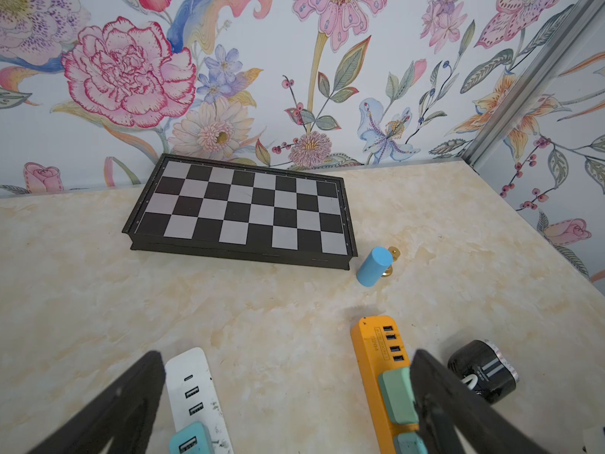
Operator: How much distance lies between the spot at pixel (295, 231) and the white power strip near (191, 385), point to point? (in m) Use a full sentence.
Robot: A string stretched from the spot at pixel (295, 231) to the white power strip near (191, 385) would measure 0.211 m.
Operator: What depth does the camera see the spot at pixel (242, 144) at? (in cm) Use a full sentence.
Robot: From where the picture was taken, the spot at pixel (242, 144) is about 45.4 cm away.
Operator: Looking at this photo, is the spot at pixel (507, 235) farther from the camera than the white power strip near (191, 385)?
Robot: Yes
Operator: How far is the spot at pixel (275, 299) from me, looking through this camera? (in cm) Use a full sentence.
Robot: Looking through the camera, the spot at pixel (275, 299) is about 34.3 cm away.
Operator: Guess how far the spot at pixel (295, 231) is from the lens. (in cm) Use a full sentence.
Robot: The spot at pixel (295, 231) has a depth from the camera of 37.1 cm.
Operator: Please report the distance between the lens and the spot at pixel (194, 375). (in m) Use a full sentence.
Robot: The spot at pixel (194, 375) sits 0.252 m from the camera.
